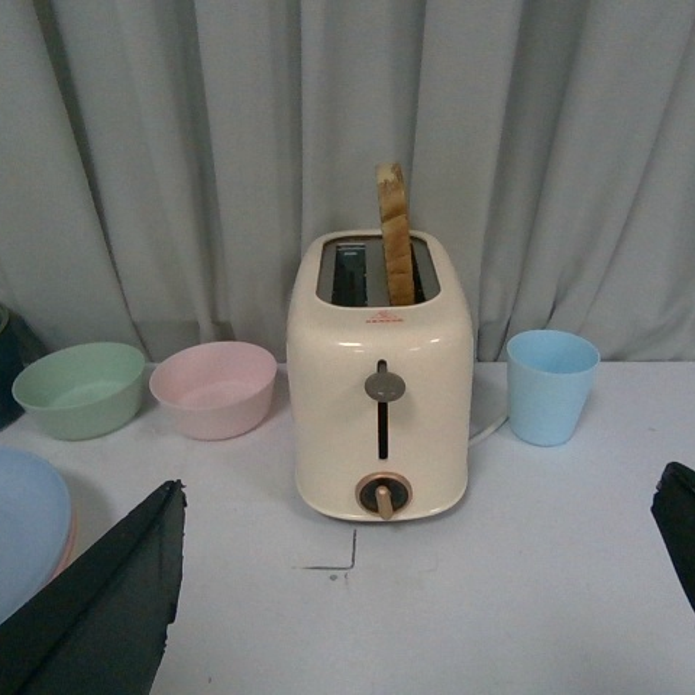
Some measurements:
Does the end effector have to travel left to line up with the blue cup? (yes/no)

no

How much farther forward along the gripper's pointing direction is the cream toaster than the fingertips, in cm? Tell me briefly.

22.7 cm forward.

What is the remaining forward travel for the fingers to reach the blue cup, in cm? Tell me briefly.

Close to 31.7 cm.

